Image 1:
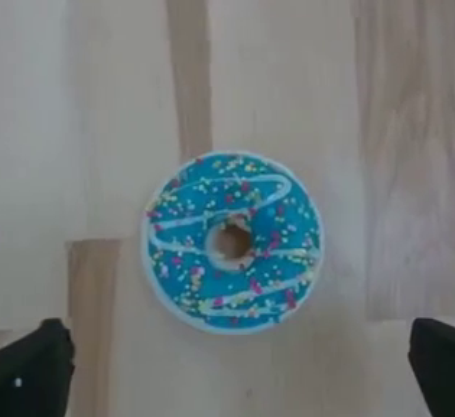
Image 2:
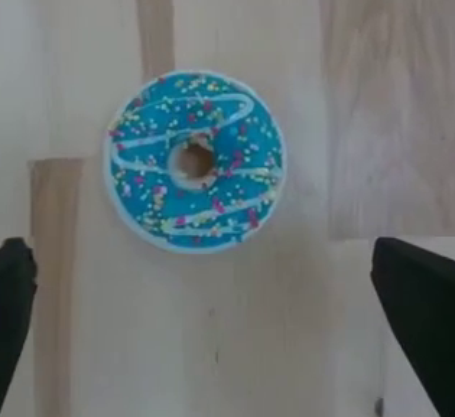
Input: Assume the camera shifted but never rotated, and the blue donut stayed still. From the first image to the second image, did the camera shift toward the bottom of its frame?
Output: yes
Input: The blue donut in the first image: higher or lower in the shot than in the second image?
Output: lower
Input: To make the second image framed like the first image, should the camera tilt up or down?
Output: up
